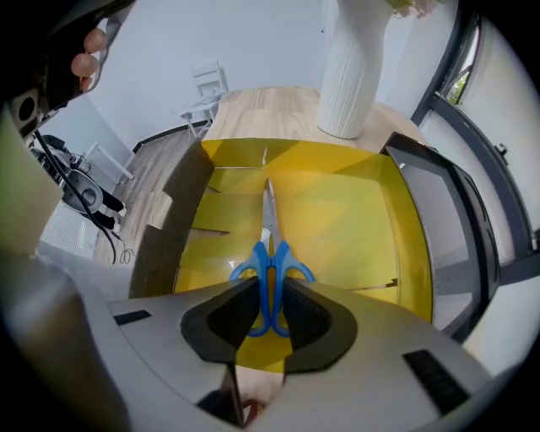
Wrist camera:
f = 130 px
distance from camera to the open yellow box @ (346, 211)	13.4 centimetres
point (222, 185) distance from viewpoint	16.0 centimetres
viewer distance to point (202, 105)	96.4 centimetres
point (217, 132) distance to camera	22.5 centimetres
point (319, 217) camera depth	13.4 centimetres
